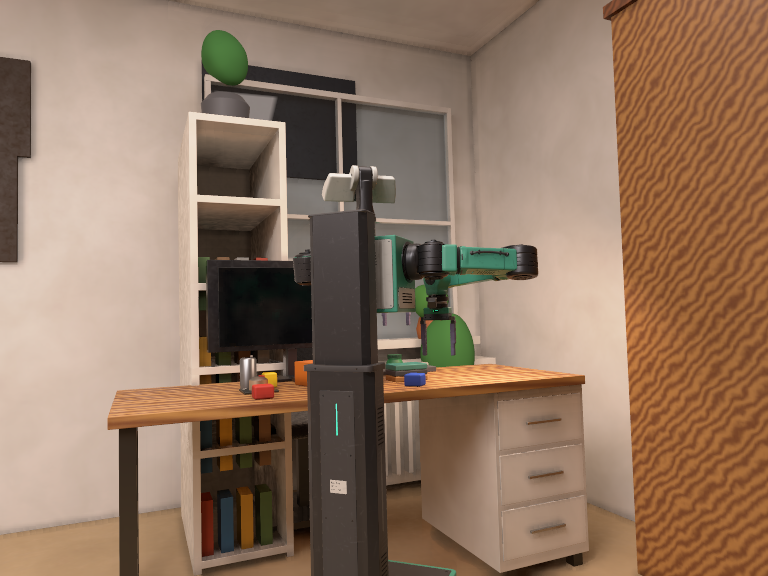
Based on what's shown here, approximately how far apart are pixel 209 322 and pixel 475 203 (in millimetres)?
2215

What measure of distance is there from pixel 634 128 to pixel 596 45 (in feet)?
3.113

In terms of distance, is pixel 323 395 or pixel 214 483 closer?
pixel 323 395

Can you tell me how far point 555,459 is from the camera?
7.094ft

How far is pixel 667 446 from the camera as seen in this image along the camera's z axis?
1993 millimetres

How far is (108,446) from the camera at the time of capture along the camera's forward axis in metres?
2.886

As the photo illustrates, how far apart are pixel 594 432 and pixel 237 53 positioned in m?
2.564

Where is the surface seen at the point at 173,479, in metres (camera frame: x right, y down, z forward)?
(-1.125, 1.024, 2.999)

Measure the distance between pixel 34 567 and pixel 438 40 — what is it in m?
3.569

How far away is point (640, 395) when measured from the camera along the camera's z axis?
6.889 feet

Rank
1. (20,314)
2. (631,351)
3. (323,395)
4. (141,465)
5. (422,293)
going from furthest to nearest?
(422,293) > (141,465) > (20,314) > (631,351) > (323,395)

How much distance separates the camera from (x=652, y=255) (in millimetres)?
2046

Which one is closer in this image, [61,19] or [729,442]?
[729,442]

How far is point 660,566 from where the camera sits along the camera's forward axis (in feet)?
6.639

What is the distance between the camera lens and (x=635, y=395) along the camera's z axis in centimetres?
212.1

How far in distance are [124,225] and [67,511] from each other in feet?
4.823

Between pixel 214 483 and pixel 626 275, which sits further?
pixel 214 483

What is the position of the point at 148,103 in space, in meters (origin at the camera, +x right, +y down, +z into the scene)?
(-1.281, -1.004, 3.052)

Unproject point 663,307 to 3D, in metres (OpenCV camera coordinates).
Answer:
(0.999, 0.070, 2.005)

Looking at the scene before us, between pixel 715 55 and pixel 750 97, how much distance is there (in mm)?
205

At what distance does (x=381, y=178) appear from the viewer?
1659 mm

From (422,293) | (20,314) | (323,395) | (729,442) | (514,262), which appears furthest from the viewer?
(422,293)

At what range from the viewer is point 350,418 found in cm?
139.6
